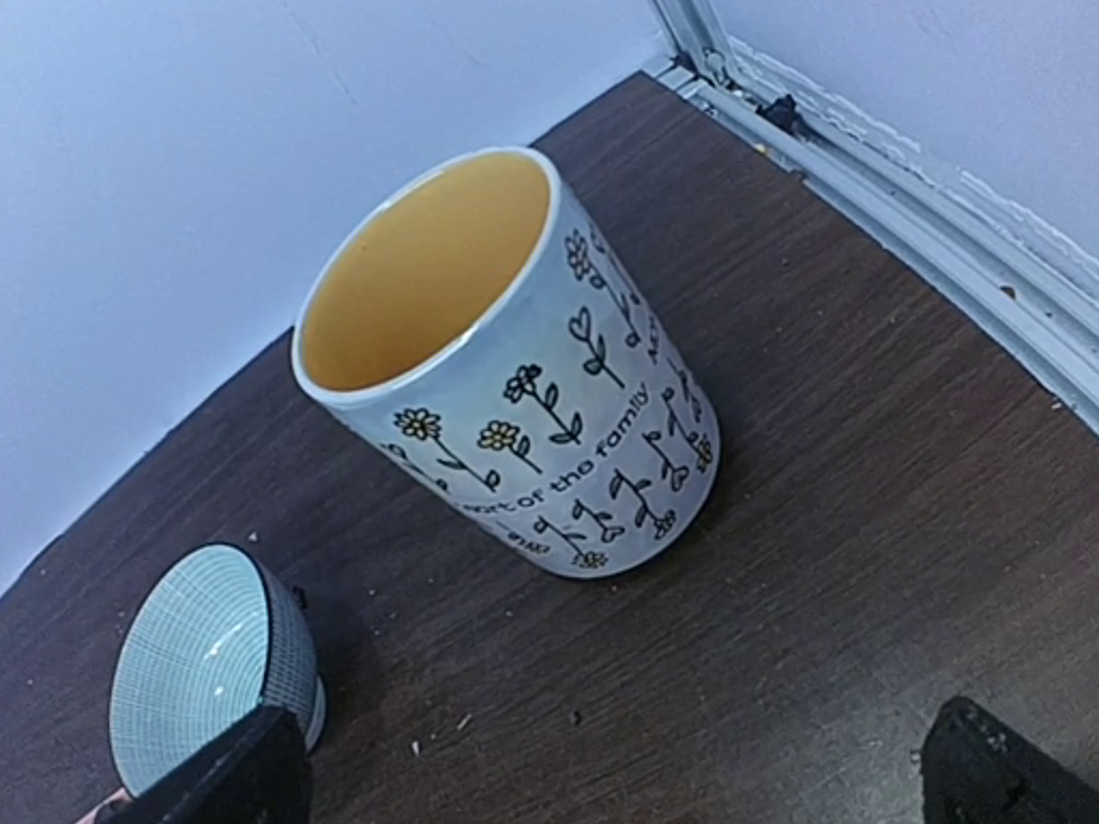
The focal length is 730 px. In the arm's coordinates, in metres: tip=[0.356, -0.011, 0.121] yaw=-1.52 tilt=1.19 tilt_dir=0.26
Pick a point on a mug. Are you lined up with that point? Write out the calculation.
Mug: at (477, 333)
Going straight down, the gripper lands at: (807, 811)
Error right in the image ≈ -0.029 m
Error up in the image ≈ 0.089 m
Image right, in the arm's axes = (cos(yaw), sin(yaw)) = (cos(-1.52), sin(-1.52)) = (0.051, -0.999)
Image up, in the arm's axes = (-sin(yaw), cos(yaw)) = (0.999, 0.051)
Move = error right × image right + error up × image up = -0.029 × (0.051, -0.999) + 0.089 × (0.999, 0.051) = (0.087, 0.034) m
Target = tip + move = (0.356, -0.011) + (0.087, 0.034) = (0.443, 0.023) m
Length of the move = √(0.087² + 0.034²) = 0.093 m
Lined up (within 0.02 m)? 0.093 ≥ 0.02, so no
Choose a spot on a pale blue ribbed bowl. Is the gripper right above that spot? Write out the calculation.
Pale blue ribbed bowl: at (220, 644)
Going straight down, the gripper lands at: (807, 811)
Error right in the image ≈ -0.229 m
Error up in the image ≈ 0.069 m
Image right, in the arm's axes = (cos(yaw), sin(yaw)) = (cos(-1.52), sin(-1.52)) = (0.051, -0.999)
Image up, in the arm's axes = (-sin(yaw), cos(yaw)) = (0.999, 0.051)
Move = error right × image right + error up × image up = -0.229 × (0.051, -0.999) + 0.069 × (0.999, 0.051) = (0.057, 0.232) m
Target = tip + move = (0.356, -0.011) + (0.057, 0.232) = (0.413, 0.221) m
Length of the move = √(0.057² + 0.232²) = 0.239 m
Lined up (within 0.02 m)? 0.239 ≥ 0.02, so no
